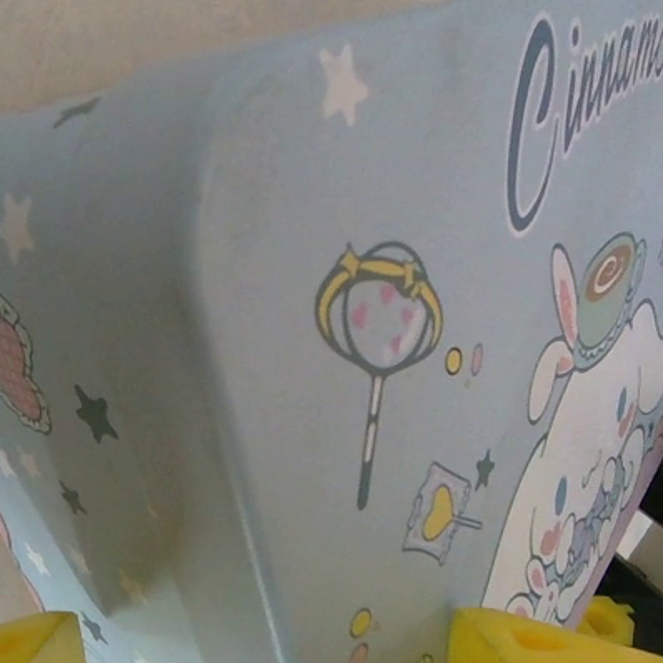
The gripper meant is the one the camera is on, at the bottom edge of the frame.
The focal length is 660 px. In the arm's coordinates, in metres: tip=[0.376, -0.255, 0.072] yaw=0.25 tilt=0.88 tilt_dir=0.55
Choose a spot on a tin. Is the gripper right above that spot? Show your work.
Tin: pixel (282, 329)
Where the gripper would land: (262, 644)
Error right in the image ≈ -0.023 m, after correcting for the viewing angle (in raw pixels, the point is right of the landing spot)
Error up in the image ≈ 0.049 m
Image right, in the arm's axes = (cos(yaw), sin(yaw)) = (cos(0.25), sin(0.25)) = (0.969, 0.247)
Image up, in the arm's axes = (-sin(yaw), cos(yaw)) = (-0.247, 0.969)
Move = error right × image right + error up × image up = -0.023 × (0.969, 0.247) + 0.049 × (-0.247, 0.969) = (-0.034, 0.042) m
Goal = tip + move = (0.376, -0.255) + (-0.034, 0.042) = (0.342, -0.213) m
Distance to move = √((-0.034)² + 0.042²) = 0.054 m
Lined up (within 0.02 m)? 0.054 ≥ 0.02, so no
